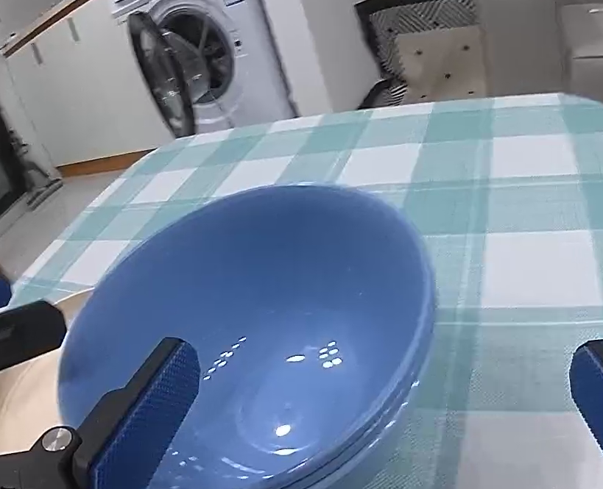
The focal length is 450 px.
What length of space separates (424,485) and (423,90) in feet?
5.77

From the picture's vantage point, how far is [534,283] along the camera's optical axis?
0.26 meters

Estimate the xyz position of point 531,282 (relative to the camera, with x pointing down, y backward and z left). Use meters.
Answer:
(0.025, -0.259, -0.144)

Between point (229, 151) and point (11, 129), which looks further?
point (11, 129)

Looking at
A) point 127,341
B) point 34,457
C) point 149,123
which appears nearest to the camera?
point 34,457

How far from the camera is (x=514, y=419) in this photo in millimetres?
195

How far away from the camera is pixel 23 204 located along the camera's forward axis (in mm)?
2299

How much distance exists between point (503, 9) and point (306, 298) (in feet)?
2.72

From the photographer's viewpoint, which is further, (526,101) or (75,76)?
(75,76)

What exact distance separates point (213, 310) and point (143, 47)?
1457 millimetres

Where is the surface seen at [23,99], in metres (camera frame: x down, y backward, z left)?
(-0.798, -2.199, 1.689)

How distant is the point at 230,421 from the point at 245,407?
0.01 m

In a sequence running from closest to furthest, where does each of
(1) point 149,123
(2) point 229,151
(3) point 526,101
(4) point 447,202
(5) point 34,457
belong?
(5) point 34,457
(4) point 447,202
(3) point 526,101
(2) point 229,151
(1) point 149,123

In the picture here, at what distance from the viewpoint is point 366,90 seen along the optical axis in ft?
5.36

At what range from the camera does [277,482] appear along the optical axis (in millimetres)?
112

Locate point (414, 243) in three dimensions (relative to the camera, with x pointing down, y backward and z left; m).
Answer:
(0.000, -0.172, -0.044)

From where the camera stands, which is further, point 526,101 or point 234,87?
point 234,87

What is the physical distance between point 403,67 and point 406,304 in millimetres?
1742

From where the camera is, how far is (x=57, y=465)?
0.216 ft

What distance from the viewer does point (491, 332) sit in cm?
24.2

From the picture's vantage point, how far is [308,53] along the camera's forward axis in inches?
51.40

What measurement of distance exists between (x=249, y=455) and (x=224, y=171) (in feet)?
1.30

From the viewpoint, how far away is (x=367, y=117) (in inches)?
21.43
